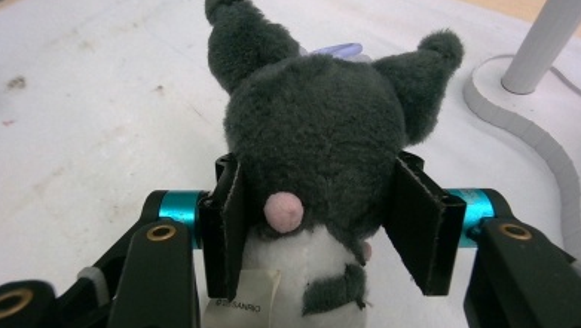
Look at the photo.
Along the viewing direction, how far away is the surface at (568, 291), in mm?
53 mm

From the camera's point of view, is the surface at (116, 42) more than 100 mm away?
yes

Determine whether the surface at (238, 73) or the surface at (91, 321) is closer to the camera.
the surface at (91, 321)

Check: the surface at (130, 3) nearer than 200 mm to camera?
no

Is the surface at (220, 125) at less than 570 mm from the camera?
yes

